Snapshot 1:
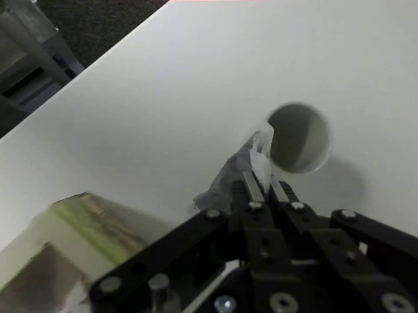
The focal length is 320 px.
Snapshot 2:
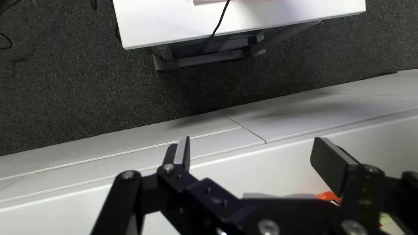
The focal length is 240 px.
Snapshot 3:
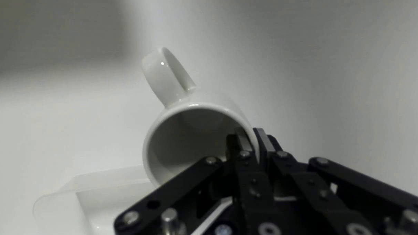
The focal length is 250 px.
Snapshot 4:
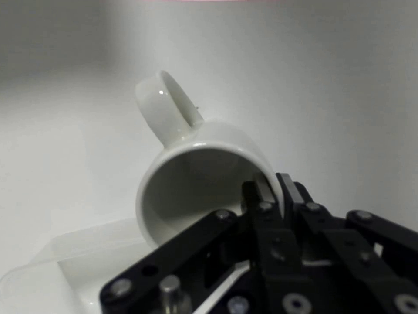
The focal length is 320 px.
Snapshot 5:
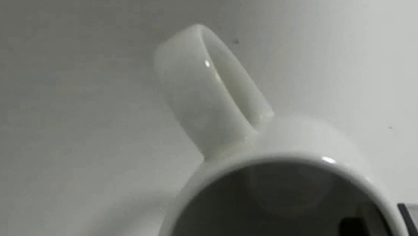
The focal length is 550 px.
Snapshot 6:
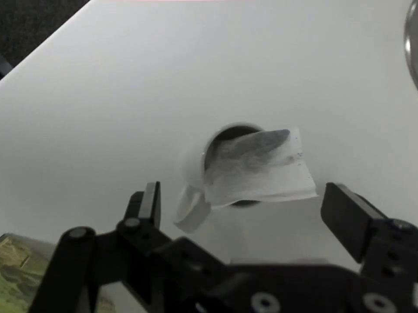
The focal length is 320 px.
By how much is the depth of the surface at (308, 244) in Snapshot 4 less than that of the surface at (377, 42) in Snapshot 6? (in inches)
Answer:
13.0 inches
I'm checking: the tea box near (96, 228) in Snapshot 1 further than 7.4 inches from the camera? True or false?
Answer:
True
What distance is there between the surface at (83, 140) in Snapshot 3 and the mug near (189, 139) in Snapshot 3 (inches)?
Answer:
5.8 inches
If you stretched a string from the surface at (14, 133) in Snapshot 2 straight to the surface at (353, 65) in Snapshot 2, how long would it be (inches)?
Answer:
81.1 inches
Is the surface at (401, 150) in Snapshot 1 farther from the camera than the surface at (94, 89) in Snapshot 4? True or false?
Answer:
True
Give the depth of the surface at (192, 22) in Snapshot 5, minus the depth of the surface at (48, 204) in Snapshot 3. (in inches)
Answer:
-2.2 inches
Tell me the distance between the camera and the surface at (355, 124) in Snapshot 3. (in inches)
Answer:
11.3 inches
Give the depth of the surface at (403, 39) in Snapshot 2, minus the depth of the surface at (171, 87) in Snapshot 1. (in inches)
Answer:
47.5 inches
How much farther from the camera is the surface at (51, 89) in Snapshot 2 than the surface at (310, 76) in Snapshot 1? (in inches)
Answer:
35.0 inches
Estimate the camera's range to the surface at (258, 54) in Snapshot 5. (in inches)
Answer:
10.8 inches
